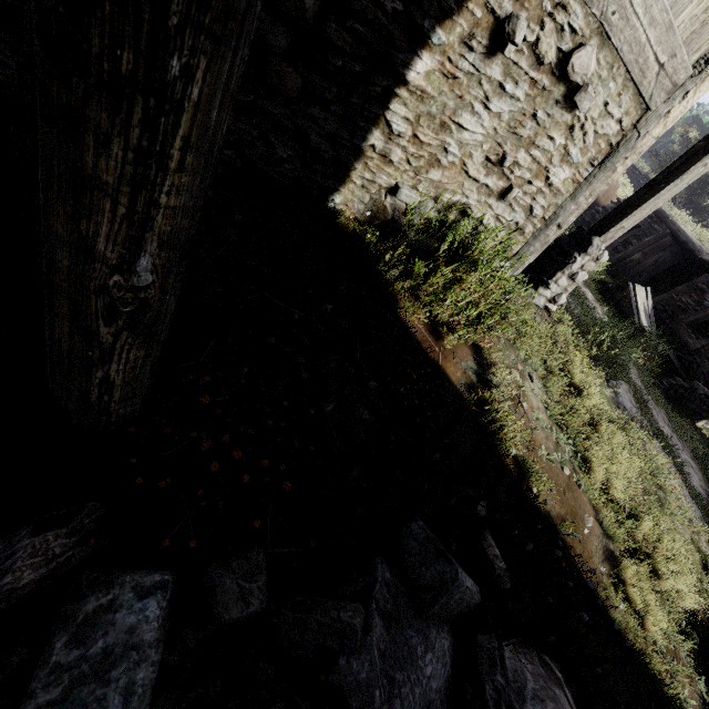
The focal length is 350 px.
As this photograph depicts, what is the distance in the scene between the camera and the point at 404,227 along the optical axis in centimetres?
399

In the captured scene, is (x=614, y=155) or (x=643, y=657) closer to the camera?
(x=643, y=657)

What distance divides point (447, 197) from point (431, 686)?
4241 millimetres

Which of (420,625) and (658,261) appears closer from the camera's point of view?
(420,625)

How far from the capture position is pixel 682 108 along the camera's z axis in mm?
3941

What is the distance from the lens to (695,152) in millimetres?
4848

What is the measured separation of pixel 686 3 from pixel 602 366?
485 cm

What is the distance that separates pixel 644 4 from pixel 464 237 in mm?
2311

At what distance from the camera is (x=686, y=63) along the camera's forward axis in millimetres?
3609

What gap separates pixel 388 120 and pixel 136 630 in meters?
3.86

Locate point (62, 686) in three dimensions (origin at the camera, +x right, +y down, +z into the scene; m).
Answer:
(-0.96, 1.09, 1.16)

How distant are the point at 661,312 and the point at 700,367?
236 cm

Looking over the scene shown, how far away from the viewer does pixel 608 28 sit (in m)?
3.12

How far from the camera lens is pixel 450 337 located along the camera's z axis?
142 inches

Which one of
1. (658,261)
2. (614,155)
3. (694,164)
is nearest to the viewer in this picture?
(614,155)

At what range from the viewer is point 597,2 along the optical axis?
2.94 metres

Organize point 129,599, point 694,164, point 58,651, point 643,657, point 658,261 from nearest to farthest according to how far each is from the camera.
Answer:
point 58,651 < point 129,599 < point 643,657 < point 694,164 < point 658,261

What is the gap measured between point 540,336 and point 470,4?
3.80 meters

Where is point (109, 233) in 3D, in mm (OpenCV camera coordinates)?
(-674, -333, 974)

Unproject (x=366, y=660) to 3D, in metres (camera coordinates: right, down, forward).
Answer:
(0.05, 1.32, 1.53)

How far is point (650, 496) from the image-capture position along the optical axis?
4.93 meters

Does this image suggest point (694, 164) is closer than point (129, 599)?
No

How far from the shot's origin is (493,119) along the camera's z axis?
3.54m
